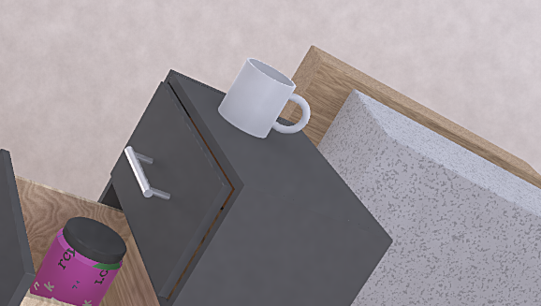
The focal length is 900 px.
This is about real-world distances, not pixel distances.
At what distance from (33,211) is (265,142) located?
13.10 inches

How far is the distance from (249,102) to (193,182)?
15.5cm

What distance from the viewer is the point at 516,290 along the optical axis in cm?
248.1

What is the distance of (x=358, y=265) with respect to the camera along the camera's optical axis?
3.482 feet

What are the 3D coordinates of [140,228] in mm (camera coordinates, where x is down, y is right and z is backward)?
(92, -158, -1102)

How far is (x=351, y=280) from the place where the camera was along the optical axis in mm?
1069

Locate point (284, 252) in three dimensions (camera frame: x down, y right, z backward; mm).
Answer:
(111, 15, -1015)

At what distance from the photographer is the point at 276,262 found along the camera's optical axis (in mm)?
1018

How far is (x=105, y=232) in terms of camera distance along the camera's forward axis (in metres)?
1.137

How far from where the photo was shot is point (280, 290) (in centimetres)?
103.9

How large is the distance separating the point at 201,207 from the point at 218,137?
106 millimetres

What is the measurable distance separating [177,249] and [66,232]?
169 millimetres

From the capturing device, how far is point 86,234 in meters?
1.106

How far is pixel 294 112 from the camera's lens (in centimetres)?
262.2
